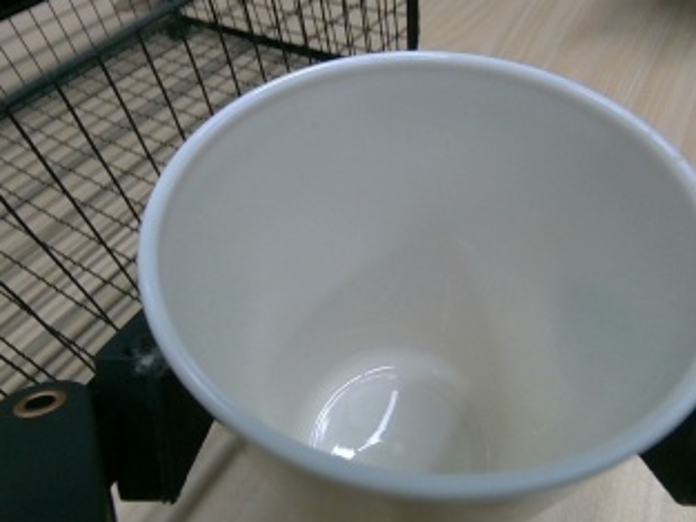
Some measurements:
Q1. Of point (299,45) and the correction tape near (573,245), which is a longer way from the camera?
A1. not found

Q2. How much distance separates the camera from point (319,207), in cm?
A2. 8.3 cm

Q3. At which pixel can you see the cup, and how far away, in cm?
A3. (445,294), 10.3 cm

